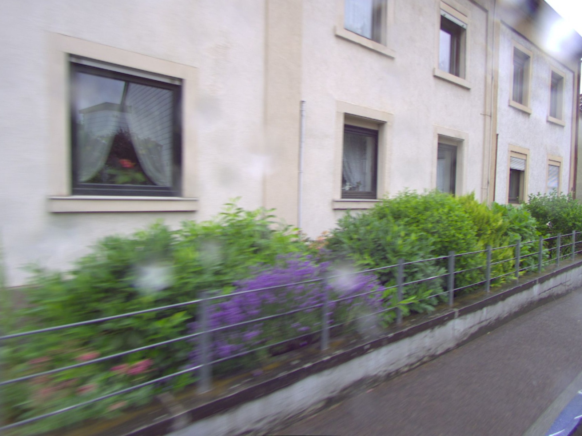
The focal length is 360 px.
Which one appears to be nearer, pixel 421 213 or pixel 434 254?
pixel 434 254

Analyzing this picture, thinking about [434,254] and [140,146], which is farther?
[140,146]

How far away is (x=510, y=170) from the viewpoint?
369 inches

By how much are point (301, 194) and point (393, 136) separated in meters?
2.37

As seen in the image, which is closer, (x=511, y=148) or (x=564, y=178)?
(x=511, y=148)

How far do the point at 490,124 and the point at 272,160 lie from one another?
628 cm

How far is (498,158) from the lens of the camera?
29.2 feet

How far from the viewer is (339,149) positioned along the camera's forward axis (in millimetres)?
6411

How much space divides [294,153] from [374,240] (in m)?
1.99

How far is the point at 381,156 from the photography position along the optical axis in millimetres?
6548

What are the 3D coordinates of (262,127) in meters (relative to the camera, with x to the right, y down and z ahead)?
(-0.38, -1.20, 4.97)

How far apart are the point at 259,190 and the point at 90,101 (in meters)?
2.21

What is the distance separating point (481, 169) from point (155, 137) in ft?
24.5

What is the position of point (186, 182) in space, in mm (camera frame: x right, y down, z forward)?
(-1261, -410, 4400)

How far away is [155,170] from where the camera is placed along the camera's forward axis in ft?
13.6

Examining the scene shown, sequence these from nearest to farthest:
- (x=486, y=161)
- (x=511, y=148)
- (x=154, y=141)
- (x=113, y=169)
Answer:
(x=113, y=169) → (x=154, y=141) → (x=486, y=161) → (x=511, y=148)

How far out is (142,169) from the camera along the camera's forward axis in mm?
4209

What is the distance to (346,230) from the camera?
4.22 m

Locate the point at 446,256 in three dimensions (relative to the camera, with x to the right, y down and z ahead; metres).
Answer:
(1.76, 0.42, 4.05)

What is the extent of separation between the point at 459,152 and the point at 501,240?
344 cm

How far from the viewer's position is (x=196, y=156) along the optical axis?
443cm

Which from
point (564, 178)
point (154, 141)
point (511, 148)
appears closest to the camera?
point (154, 141)

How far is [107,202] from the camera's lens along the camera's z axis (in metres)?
3.84
